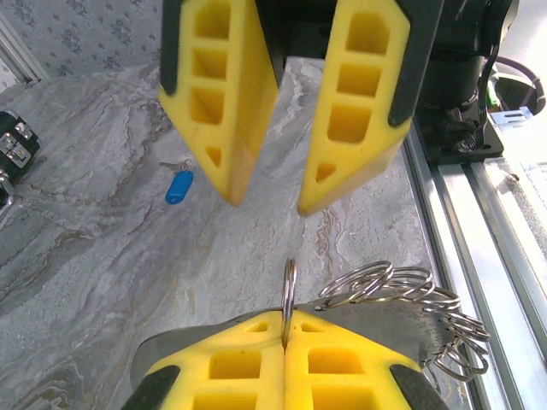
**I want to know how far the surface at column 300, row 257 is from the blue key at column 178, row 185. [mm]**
168

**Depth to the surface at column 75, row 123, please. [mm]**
514

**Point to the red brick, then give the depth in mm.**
not found

